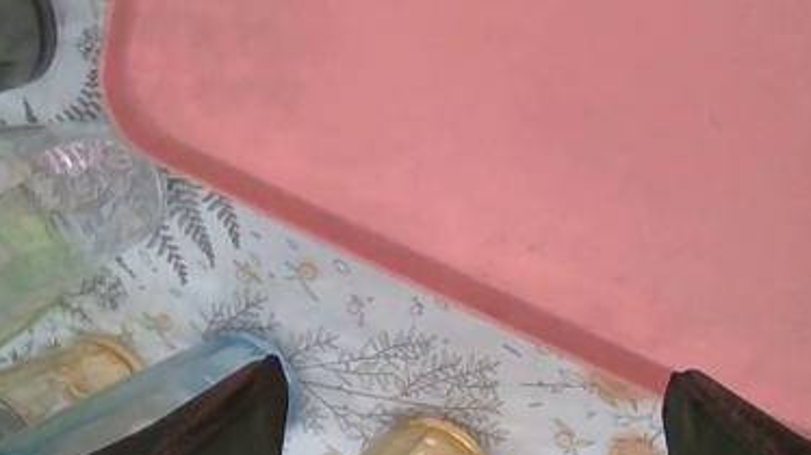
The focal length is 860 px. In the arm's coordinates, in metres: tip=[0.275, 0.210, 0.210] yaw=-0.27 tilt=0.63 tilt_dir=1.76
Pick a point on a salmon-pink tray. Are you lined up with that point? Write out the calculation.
Salmon-pink tray: at (747, 70)
Going straight down, the gripper lands at: (639, 175)
Gap right in the image: about 0.036 m
Gap up in the image: about 0.040 m
Image right, in the arm's axes = (cos(yaw), sin(yaw)) = (cos(-0.27), sin(-0.27)) = (0.964, -0.267)
Image up, in the arm's axes = (-sin(yaw), cos(yaw)) = (0.267, 0.964)
Move = gap right * image right + gap up * image up = 0.036 * (0.964, -0.267) + 0.040 * (0.267, 0.964) = (0.045, 0.029) m
New position = tip + move = (0.275, 0.210) + (0.045, 0.029) = (0.320, 0.239) m
Length of the move = sqrt(0.045^2 + 0.029^2) = 0.054 m
Lined up (within 0.02 m)? 0.054 >= 0.02, so no
